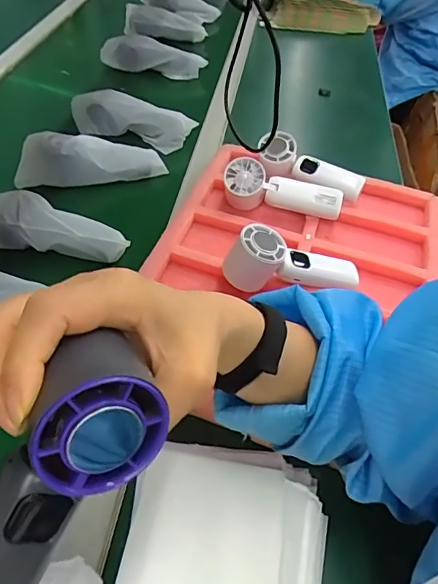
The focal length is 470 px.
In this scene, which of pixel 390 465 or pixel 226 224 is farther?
pixel 226 224

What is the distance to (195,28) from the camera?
3.235ft

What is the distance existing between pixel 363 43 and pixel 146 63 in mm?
578

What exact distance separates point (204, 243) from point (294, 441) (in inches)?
11.50

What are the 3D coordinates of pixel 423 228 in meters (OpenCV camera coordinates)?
(0.267, -0.084, 0.612)

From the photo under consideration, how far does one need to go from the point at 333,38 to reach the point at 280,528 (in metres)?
1.107

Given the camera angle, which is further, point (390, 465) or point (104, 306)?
point (390, 465)

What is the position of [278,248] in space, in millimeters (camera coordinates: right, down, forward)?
(64, -46, 497)

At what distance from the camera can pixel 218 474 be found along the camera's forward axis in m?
0.399

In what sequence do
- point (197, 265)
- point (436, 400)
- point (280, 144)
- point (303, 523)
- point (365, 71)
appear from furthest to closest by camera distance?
point (365, 71) → point (280, 144) → point (197, 265) → point (303, 523) → point (436, 400)

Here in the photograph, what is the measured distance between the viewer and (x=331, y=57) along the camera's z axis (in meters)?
1.082

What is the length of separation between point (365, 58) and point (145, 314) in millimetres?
1127

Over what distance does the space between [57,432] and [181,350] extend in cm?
6.7

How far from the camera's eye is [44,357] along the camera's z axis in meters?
0.176

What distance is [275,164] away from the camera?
628 mm

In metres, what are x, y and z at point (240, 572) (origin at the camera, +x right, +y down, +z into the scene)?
(0.017, 0.215, 0.366)

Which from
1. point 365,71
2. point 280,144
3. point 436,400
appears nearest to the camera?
point 436,400

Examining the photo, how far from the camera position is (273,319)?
31.5cm

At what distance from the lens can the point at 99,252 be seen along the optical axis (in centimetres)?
55.5

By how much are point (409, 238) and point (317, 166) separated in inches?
6.14

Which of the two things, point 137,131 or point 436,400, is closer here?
point 436,400

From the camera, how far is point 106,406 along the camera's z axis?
0.176 m

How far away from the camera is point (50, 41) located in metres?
1.204
